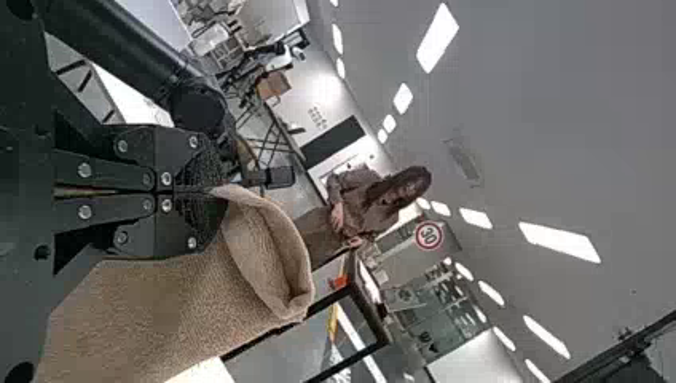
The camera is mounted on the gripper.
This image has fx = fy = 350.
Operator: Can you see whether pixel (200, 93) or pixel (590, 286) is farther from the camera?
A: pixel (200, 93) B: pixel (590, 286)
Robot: B
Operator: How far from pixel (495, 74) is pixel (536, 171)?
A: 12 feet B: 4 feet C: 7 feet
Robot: B
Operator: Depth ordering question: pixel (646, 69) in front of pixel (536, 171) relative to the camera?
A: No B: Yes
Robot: B
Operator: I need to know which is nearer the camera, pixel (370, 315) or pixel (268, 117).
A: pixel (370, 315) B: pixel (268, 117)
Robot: A
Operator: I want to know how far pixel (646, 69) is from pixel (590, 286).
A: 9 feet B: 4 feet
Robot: A
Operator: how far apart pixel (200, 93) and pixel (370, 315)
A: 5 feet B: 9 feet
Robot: A
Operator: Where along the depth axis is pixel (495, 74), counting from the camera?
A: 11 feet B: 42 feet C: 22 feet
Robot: A
